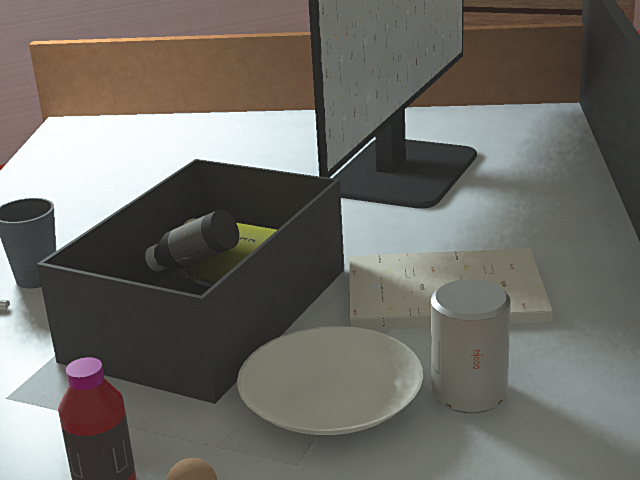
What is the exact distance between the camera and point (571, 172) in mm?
1503

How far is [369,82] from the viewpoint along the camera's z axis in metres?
1.35

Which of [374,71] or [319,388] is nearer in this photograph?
[319,388]

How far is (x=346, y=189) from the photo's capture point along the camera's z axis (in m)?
1.47

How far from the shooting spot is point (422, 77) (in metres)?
1.54

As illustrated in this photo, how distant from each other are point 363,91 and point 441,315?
460mm

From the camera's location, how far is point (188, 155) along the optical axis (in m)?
1.65

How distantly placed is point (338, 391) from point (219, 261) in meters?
0.24

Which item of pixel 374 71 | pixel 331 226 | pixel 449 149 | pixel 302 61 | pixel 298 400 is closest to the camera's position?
pixel 298 400

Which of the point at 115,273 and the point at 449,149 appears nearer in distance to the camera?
the point at 115,273

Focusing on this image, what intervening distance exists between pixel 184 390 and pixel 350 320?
20.3 centimetres

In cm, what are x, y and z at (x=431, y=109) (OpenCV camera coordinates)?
(18.9, -22.1, 177.5)

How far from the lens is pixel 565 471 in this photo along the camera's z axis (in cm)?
91.7

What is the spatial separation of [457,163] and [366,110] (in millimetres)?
229

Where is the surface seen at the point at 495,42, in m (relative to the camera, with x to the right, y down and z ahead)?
(0.290, -0.327, 1.730)

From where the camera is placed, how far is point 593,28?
1.61 metres

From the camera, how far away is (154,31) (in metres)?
3.97
